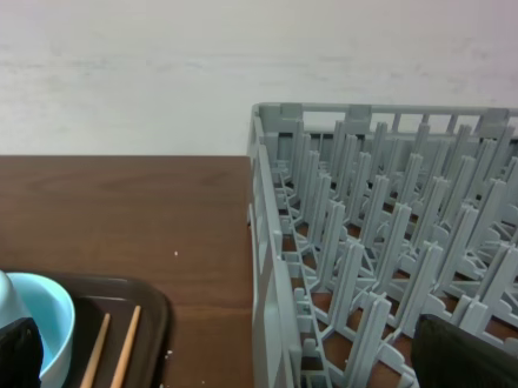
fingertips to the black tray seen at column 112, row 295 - 26.4 centimeters
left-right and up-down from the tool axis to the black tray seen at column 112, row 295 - left by 9.5 centimeters, then down by 13.8 centimeters
